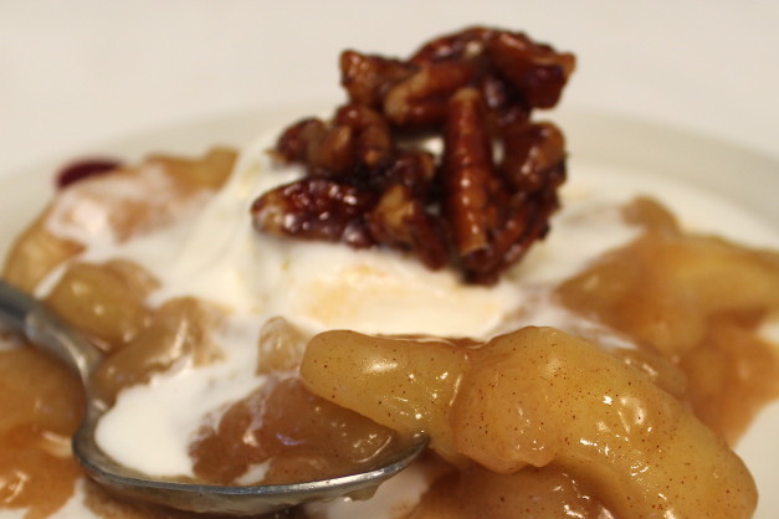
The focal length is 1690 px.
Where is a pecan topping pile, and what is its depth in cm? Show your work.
Pixel: (426, 184)
Endpoints: (252, 217), (573, 67)
Size in the image = √((573 − 252)² + (217 − 67)²) = 354 px
True size ≈ 5.3 cm
Depth = focal length × true size / size in the image = 1690 × 5.3 / 354 = 25.3 cm
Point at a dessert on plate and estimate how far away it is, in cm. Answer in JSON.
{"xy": [389, 333], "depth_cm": 24.4}
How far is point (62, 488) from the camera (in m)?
0.24
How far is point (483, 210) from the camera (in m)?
0.25
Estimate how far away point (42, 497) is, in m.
0.23
